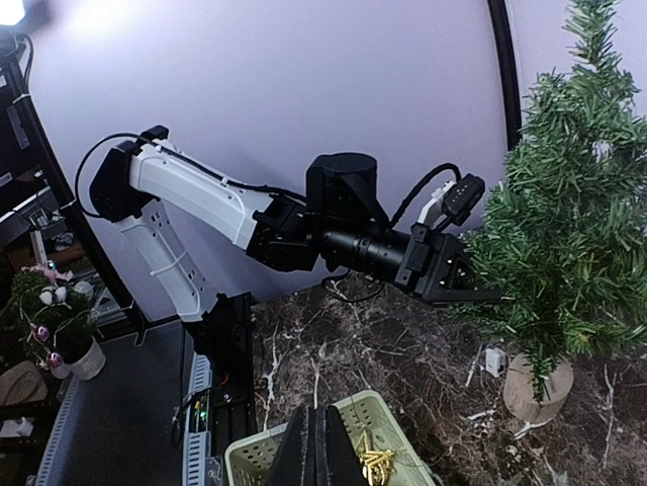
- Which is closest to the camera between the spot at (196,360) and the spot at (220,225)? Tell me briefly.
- The spot at (220,225).
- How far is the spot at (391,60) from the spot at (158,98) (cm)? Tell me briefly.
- Best guess: 46.4 cm.
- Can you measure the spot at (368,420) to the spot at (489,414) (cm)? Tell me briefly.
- approx 17.0 cm
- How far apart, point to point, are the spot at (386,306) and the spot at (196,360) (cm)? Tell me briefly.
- Roughly 39.1 cm.
